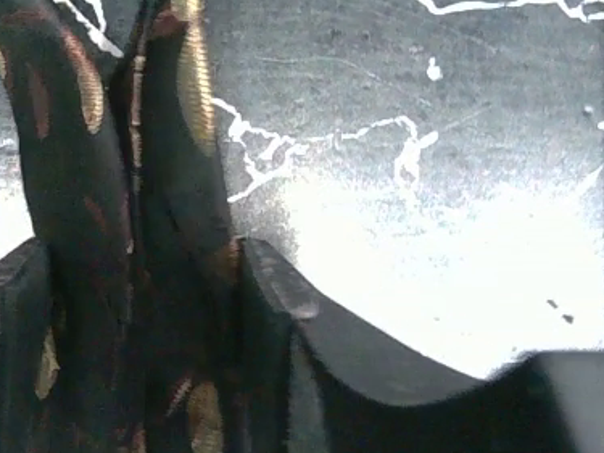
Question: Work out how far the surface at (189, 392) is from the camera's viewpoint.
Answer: 14.6 cm

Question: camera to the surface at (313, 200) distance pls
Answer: 15.7 cm

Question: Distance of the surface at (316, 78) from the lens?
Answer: 15.6 cm

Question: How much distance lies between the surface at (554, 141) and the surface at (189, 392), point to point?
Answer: 9.7 cm

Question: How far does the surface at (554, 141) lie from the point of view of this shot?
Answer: 16.5 cm

